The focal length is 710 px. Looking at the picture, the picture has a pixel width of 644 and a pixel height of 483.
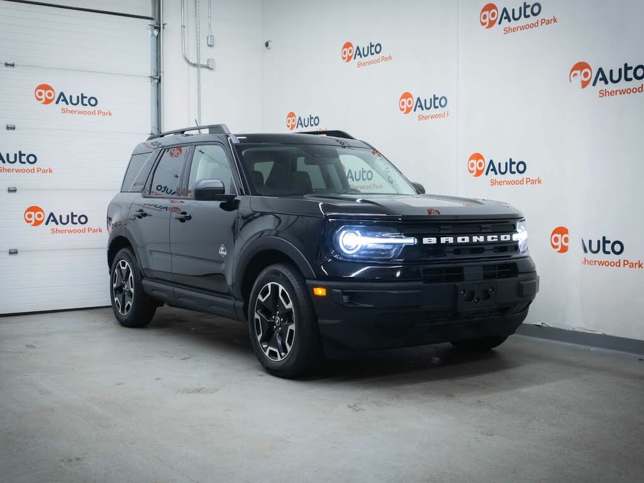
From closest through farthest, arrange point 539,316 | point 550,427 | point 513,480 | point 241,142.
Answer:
point 513,480 → point 550,427 → point 241,142 → point 539,316

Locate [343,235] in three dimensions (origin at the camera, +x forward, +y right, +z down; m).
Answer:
(4.84, 0.14, -0.04)

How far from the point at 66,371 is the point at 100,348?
3.08ft

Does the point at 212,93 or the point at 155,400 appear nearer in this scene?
the point at 155,400

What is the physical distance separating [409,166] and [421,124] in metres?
0.52

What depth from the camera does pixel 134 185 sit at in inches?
296

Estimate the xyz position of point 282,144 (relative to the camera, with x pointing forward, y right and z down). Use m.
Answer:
(6.11, -0.34, -0.83)

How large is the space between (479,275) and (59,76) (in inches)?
257

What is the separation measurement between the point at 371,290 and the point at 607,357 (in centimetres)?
268

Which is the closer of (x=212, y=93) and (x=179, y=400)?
(x=179, y=400)

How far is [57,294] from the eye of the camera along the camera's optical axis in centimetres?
922

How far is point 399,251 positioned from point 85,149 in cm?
595

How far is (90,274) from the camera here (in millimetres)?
9461

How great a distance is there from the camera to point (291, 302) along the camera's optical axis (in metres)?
5.07

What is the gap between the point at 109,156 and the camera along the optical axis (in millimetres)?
9547

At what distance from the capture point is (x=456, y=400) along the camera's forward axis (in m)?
4.71

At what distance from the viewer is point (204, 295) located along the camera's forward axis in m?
6.17

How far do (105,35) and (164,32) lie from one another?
0.92 metres

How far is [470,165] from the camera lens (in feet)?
25.5

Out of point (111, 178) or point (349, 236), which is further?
point (111, 178)

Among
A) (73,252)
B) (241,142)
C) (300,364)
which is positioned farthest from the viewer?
(73,252)

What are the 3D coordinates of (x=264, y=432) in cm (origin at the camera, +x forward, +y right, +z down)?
(405, -33, 109)

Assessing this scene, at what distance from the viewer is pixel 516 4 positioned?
726 centimetres
